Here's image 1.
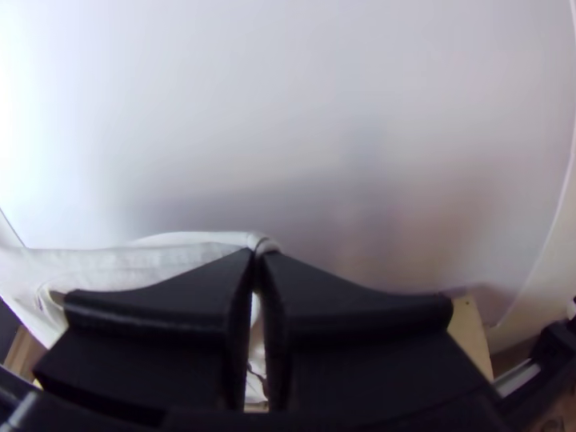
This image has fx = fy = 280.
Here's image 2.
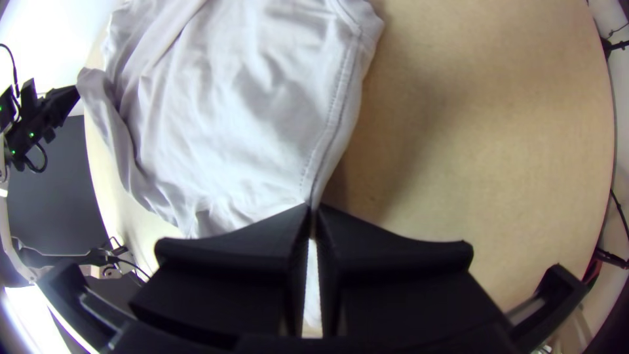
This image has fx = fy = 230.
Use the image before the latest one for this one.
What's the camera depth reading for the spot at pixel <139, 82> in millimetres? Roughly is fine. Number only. 368
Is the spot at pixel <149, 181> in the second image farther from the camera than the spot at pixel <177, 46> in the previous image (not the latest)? no
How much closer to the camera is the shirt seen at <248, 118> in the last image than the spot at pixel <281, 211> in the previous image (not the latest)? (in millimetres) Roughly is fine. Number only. 321
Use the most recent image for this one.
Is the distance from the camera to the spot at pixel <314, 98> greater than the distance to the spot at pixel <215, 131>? no
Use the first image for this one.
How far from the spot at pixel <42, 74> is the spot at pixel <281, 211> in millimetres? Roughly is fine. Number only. 604
